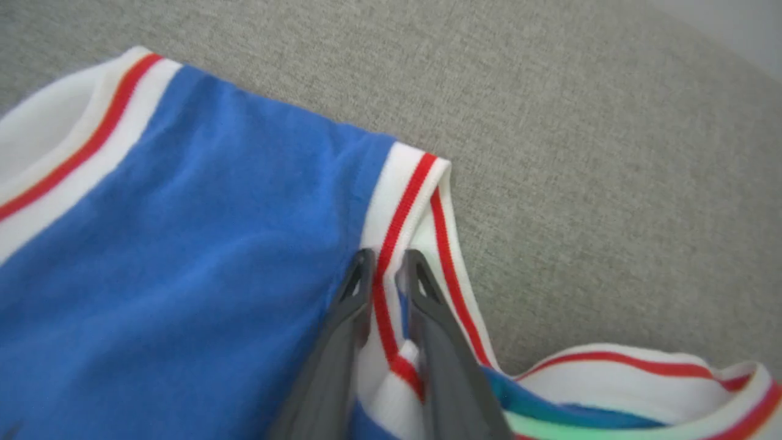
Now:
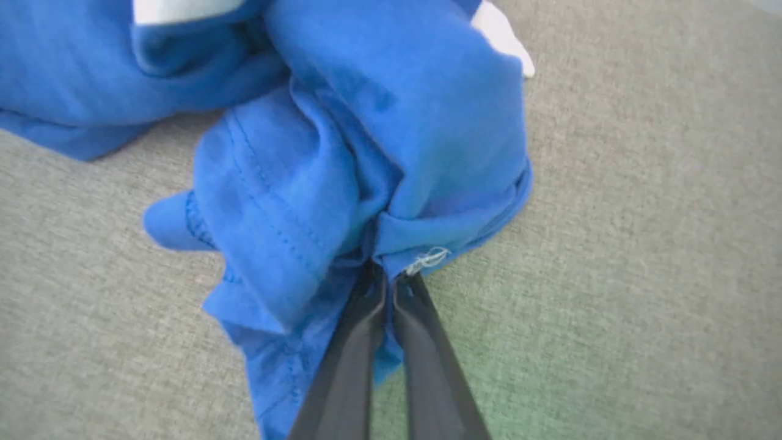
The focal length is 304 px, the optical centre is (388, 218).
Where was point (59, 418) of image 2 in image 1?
out of view
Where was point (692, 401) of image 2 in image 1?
out of view
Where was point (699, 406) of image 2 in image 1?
out of view
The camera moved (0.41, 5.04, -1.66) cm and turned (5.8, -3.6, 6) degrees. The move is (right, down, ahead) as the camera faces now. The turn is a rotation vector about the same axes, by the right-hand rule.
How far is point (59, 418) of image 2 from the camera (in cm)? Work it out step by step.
Same point in image 1: out of view, so can't triangulate
Estimated depth ≈ 9.6 cm
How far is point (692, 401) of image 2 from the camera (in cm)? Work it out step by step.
Same point in image 1: out of view, so can't triangulate
Estimated depth ≈ 10.7 cm
